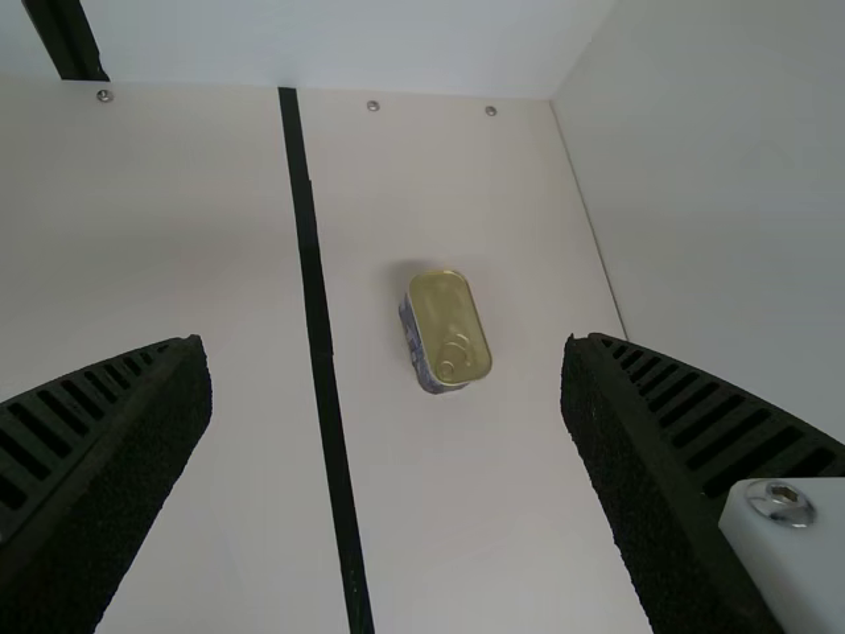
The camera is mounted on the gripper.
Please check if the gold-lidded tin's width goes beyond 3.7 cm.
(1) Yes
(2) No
(1)
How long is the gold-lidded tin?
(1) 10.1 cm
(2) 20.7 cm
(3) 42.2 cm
(1)
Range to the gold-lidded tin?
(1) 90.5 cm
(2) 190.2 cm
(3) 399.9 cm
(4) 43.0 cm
(4)
